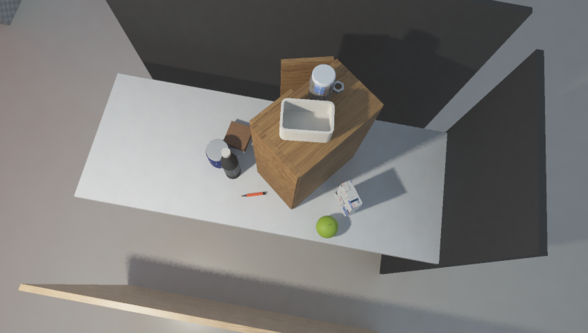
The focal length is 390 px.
1. Which is at a greater distance from the camera, the bin @ (306, 120) or the bottle @ (230, 164)?
bottle
2. What is the Euclidean distance between the box @ (238, 136) and the bottle @ (230, 164) (meters)? A rough figure will do.
0.2
3. Measured from the camera, is the spot at pixel (517, 176) farther than the box @ (238, 136)? Reply YES or NO.
NO
4. From this vantage point, how far off is the spot at pixel (291, 201) (meters)? A rough figure will do.
1.3
5. whether the spot at pixel (332, 250) is farther from the viewer than the spot at pixel (260, 148)
Reply YES or NO.
YES
6. From this vantage point, how far off is the spot at pixel (282, 196) (meters)? A rough figure will do.
1.4
7. What is the direct line distance between the spot at pixel (282, 196) and the bin @ (306, 120) (meters)? A rough figure will do.
0.4
